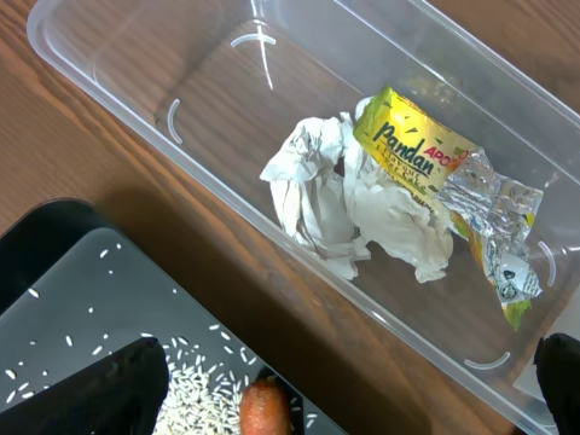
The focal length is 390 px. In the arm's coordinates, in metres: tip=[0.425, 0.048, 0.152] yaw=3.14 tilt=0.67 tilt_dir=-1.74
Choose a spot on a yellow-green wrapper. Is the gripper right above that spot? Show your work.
Yellow-green wrapper: at (438, 157)
Spot straight below the gripper: (314, 320)
Error right in the image: about 0.071 m
Error up in the image: about 0.099 m
Image right, in the arm's axes = (cos(yaw), sin(yaw)) = (cos(3.14), sin(3.14)) = (-1.000, 0.002)
Image up, in the arm's axes = (-sin(yaw), cos(yaw)) = (-0.002, -1.000)
Move = error right * image right + error up * image up = 0.071 * (-1.000, 0.002) + 0.099 * (-0.002, -1.000) = (-0.071, -0.099) m
New position = tip + move = (0.425, 0.048) + (-0.071, -0.099) = (0.354, -0.051) m
Length of the move = sqrt((-0.071)^2 + (-0.099)^2) = 0.122 m
Lined up (within 0.02 m)? 0.122 >= 0.02, so no
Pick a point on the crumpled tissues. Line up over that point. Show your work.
Crumpled tissues: at (347, 210)
Spot straight below the gripper: (314, 320)
Error right in the image: about 0.017 m
Error up in the image: about 0.067 m
Image right, in the arm's axes = (cos(yaw), sin(yaw)) = (cos(3.14), sin(3.14)) = (-1.000, 0.002)
Image up, in the arm's axes = (-sin(yaw), cos(yaw)) = (-0.002, -1.000)
Move = error right * image right + error up * image up = 0.017 * (-1.000, 0.002) + 0.067 * (-0.002, -1.000) = (-0.017, -0.067) m
New position = tip + move = (0.425, 0.048) + (-0.017, -0.067) = (0.408, -0.019) m
Length of the move = sqrt((-0.017)^2 + (-0.067)^2) = 0.069 m
Lined up before moving (within 0.02 m)? 0.069 >= 0.02, so no
